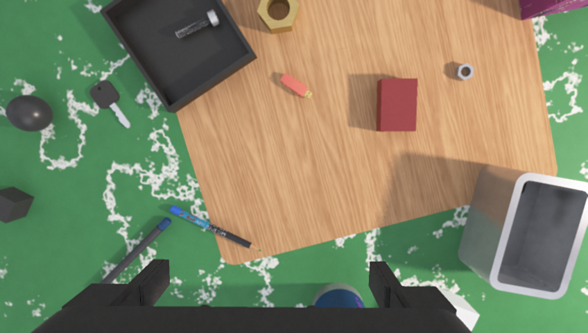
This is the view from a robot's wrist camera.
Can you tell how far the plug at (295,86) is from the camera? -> Approximately 35.1 cm.
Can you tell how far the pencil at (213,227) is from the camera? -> Approximately 37.2 cm.
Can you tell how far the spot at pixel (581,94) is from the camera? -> Approximately 35.9 cm.
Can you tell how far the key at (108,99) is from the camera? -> Approximately 35.9 cm.
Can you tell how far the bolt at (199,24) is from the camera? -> Approximately 33.8 cm.
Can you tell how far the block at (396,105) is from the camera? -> Approximately 34.2 cm.
